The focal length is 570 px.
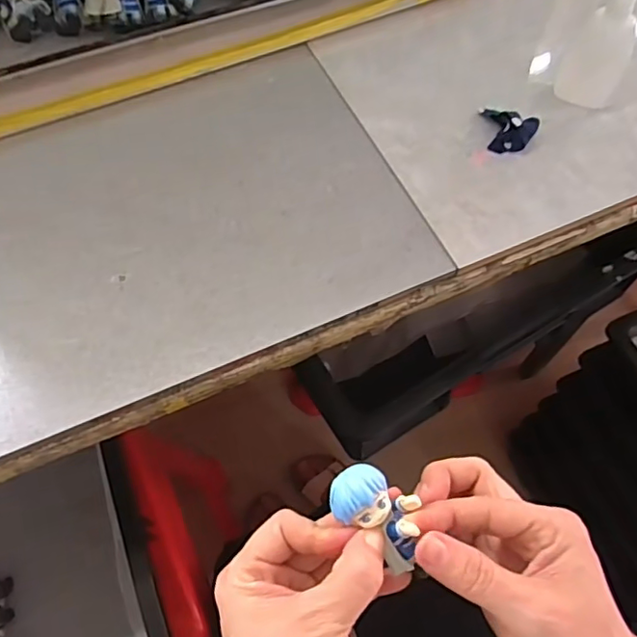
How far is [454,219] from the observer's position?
0.410 meters

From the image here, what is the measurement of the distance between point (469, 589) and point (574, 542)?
0.055 metres

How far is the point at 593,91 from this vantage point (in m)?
0.443

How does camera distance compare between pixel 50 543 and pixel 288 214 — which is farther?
pixel 50 543

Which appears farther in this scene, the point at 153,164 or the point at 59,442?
the point at 153,164

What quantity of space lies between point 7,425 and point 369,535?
0.765 feet

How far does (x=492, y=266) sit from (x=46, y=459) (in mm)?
318

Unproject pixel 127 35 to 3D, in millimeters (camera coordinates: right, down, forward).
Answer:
(-153, -225, 470)

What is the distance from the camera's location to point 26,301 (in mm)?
385

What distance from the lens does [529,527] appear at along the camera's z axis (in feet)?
0.829

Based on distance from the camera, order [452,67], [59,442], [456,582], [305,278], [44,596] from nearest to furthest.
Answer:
[456,582] < [59,442] < [305,278] < [452,67] < [44,596]

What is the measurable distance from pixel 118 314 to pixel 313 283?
5.20 inches

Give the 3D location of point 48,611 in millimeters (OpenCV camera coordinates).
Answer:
(-268, 292, 547)

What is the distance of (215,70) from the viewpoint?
0.481m

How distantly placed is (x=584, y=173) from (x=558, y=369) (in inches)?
29.60

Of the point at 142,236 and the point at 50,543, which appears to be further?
the point at 50,543

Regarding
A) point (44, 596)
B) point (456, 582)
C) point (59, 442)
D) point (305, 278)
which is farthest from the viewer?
point (44, 596)

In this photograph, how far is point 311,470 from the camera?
1019 millimetres

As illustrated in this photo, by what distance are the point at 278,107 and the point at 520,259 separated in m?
0.223

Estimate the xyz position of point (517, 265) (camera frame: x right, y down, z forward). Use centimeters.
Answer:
(14.0, -3.6, 40.8)

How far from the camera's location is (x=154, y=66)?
1.546ft

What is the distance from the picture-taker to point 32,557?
0.569m

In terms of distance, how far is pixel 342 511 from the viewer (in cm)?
25.3
